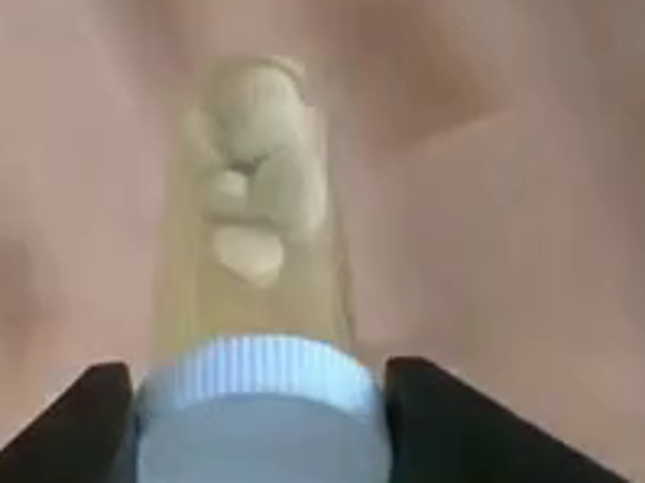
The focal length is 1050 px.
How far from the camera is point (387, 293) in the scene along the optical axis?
0.985ft

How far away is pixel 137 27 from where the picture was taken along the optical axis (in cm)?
31.4

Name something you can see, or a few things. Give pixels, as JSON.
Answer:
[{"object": "small clear bottle", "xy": [247, 205]}]

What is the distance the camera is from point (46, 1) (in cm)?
31.7

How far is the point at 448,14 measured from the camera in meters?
0.309

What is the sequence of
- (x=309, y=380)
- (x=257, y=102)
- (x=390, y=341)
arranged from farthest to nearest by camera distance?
(x=390, y=341) > (x=257, y=102) > (x=309, y=380)

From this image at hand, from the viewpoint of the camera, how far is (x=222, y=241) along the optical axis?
121 millimetres

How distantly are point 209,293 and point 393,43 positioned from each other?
207 millimetres

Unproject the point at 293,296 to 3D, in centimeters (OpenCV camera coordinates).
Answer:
(-0.3, 0.6, 11.3)

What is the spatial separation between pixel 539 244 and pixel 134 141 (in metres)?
0.119

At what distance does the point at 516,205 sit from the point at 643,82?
0.157ft

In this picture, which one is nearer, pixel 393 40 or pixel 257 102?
pixel 257 102

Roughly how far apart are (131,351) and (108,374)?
20.6cm

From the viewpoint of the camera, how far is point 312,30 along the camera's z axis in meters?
0.310

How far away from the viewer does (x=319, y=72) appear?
0.308 metres

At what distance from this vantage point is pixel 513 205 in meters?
0.301

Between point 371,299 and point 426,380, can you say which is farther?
point 371,299

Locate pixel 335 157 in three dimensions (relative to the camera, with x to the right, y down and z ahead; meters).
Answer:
(0.003, -0.024, 0.305)
